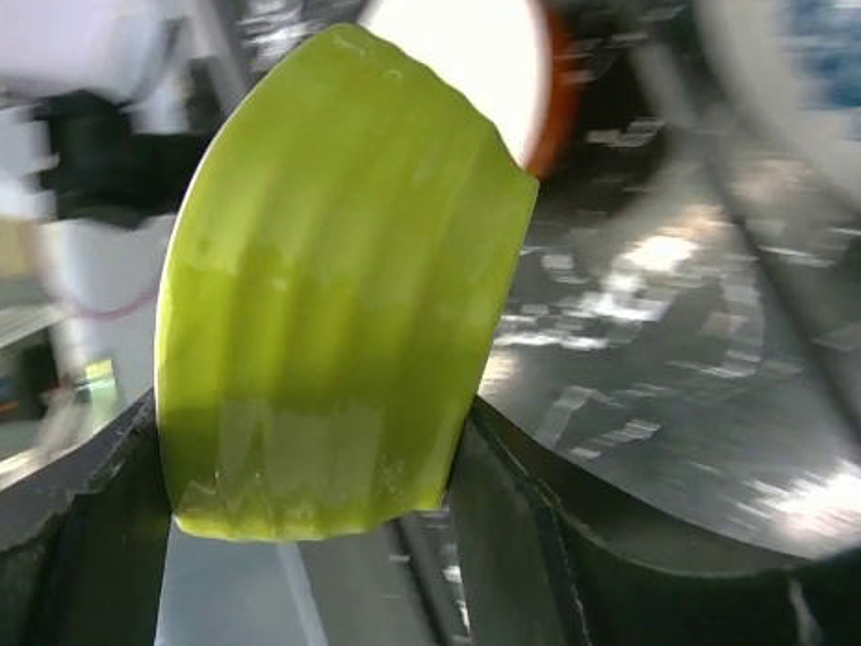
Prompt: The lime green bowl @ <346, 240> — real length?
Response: 8.9cm or so.

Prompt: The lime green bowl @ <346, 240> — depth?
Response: I'd say 11.1cm.

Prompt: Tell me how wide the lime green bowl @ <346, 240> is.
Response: That'd be about 5.4cm.

